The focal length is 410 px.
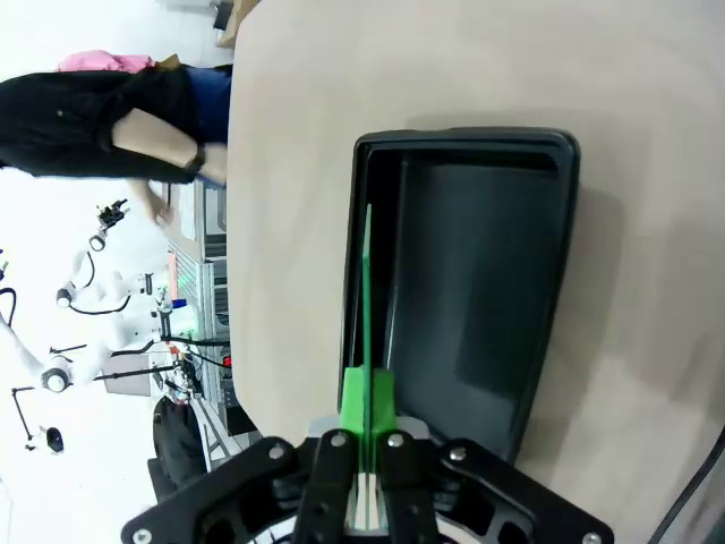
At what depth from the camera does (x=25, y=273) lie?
2.08 metres

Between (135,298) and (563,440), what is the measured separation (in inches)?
95.71

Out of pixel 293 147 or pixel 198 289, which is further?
pixel 198 289

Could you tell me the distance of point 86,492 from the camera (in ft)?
6.79

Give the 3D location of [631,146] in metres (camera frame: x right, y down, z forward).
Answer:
(0.106, -0.054, 0.128)

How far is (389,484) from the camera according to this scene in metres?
0.09

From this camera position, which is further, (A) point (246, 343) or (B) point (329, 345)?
(A) point (246, 343)

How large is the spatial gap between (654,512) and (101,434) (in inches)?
117.26

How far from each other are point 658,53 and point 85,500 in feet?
10.63

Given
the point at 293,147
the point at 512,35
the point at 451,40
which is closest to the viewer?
the point at 512,35

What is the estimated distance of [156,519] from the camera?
7.2cm

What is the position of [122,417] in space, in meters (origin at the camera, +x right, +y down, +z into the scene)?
(-1.635, 0.918, 2.328)

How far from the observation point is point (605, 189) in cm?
14.2

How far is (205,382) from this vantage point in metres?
1.57

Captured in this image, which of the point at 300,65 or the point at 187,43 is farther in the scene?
the point at 187,43

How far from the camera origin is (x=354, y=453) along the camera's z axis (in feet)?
0.33

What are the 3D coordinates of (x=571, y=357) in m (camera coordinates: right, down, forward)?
(0.093, 0.033, 0.161)

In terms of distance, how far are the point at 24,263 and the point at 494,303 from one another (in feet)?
9.91

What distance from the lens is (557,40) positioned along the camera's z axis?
145mm

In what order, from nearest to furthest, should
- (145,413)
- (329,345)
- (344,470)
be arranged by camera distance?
(344,470)
(329,345)
(145,413)

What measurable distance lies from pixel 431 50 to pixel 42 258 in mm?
2940

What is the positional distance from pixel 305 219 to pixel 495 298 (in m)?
0.21

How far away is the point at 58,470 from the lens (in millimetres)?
1983
